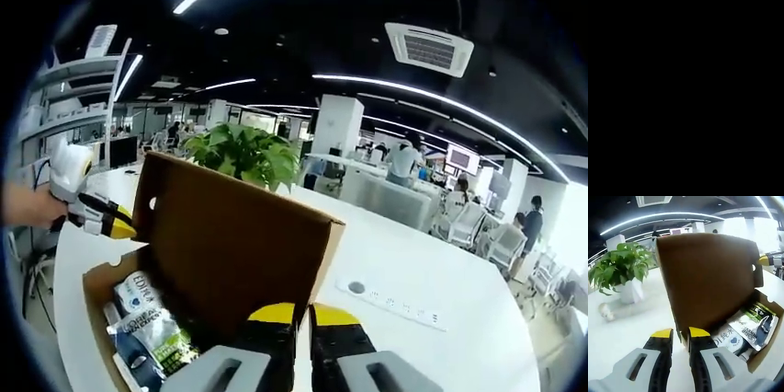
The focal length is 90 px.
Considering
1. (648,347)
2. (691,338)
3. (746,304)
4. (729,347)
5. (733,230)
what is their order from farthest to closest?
(733,230)
(746,304)
(729,347)
(691,338)
(648,347)

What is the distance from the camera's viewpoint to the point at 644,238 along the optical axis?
15.539 ft

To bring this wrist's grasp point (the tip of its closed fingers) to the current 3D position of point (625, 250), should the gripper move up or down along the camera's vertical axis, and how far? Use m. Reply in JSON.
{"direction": "up", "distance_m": 0.210}

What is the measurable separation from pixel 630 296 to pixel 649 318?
174 mm

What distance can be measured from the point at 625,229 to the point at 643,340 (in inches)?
226.07

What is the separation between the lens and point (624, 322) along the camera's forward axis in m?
0.29

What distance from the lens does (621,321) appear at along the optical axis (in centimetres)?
29.2

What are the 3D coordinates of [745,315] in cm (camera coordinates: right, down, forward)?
(16.1, 5.9, 19.0)

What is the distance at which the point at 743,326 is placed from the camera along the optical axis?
0.535ft

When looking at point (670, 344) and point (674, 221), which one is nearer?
point (670, 344)

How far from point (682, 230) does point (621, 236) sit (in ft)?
12.39

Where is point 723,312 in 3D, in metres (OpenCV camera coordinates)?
(0.086, 0.042, 0.182)

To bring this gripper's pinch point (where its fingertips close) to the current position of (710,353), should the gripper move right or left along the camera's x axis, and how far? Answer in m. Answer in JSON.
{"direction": "right", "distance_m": 0.035}

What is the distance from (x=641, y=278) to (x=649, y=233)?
6640 mm

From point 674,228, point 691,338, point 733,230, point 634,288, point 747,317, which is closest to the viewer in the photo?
point 691,338

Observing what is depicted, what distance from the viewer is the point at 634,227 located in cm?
323.9

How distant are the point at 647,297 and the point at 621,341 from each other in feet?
0.91

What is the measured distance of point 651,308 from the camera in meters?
0.36

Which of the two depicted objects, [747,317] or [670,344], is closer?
[670,344]

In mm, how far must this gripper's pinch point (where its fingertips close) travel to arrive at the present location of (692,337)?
42

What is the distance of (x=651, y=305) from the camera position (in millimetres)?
375

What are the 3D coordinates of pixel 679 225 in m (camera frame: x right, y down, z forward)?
(-0.345, -5.138, 4.993)

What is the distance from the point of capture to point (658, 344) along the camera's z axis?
0.07 metres

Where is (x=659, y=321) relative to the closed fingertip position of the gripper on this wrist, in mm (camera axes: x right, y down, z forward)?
(-80, 56, 167)

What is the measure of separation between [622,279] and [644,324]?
0.679ft

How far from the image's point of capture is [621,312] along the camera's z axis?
0.34 m

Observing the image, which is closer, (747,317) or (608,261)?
(747,317)
